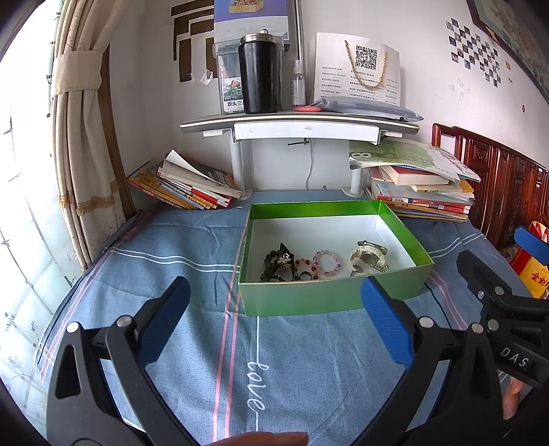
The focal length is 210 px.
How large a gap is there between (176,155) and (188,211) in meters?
0.157

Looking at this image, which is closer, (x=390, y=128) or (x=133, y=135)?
(x=390, y=128)

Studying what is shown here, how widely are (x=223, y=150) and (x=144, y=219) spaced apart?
31.5 centimetres

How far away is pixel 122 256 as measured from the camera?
38.3 cm

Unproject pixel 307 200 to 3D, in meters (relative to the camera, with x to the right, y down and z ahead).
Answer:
(0.099, -0.052, 0.614)

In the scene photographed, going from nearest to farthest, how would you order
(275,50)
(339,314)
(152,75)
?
1. (339,314)
2. (275,50)
3. (152,75)

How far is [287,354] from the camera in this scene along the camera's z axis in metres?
0.223

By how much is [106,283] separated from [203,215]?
0.965 ft

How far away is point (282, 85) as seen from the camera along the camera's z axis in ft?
1.343

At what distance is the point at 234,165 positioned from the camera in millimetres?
572

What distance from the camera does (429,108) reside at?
514 mm

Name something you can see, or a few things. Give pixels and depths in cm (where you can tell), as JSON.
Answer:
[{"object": "cream watch", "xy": [369, 256], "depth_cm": 33.4}, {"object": "green box", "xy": [329, 298], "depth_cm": 25.7}, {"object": "dark bead bracelet", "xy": [280, 261]}, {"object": "black flask", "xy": [259, 74], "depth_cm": 30.8}, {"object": "white shelf", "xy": [302, 125], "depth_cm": 31.4}, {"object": "pink bead bracelet", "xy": [328, 263]}]

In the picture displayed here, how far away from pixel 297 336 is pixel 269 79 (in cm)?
41.3

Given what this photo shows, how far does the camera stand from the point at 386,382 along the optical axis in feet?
0.553

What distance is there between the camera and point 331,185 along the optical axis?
0.680 meters

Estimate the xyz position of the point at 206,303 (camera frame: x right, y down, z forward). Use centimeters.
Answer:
(-10.6, 13.2, 29.7)

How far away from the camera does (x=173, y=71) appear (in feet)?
1.576

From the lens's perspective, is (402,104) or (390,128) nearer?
(390,128)
